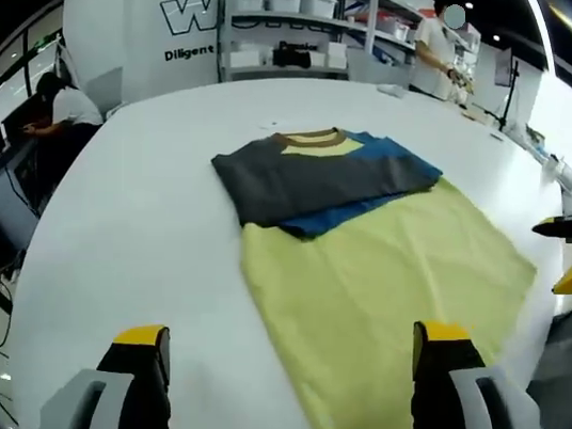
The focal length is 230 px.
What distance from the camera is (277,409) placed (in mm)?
107

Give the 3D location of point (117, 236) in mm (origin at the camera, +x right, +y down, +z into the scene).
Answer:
(-192, 22, 206)

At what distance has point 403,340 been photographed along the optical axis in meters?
0.14

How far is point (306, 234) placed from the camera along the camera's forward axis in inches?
8.55

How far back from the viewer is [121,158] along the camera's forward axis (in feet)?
1.12

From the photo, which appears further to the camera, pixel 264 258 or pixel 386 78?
pixel 386 78

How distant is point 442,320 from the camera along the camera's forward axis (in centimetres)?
14.9

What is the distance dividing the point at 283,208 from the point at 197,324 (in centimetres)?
13.9

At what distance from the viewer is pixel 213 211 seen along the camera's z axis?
0.786 ft

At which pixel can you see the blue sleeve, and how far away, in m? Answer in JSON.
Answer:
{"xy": [403, 152], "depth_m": 0.367}

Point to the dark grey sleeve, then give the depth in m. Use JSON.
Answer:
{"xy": [306, 178], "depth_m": 0.278}

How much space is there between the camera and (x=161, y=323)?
0.14m

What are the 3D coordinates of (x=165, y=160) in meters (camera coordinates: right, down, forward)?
(-0.194, -0.089, 0.323)

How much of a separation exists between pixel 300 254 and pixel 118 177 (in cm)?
31.5

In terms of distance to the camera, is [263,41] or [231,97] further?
[263,41]

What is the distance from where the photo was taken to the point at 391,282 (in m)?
0.18

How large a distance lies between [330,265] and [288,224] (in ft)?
0.19

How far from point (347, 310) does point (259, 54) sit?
85.08 inches

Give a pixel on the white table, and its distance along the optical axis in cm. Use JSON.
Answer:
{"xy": [124, 249], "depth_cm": 19.4}

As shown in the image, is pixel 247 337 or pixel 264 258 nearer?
pixel 247 337

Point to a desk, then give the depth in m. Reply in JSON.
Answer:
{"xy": [134, 173], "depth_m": 0.299}

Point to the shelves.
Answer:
[362, 26]

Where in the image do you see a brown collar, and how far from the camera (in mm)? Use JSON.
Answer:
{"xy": [311, 139], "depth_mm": 375}
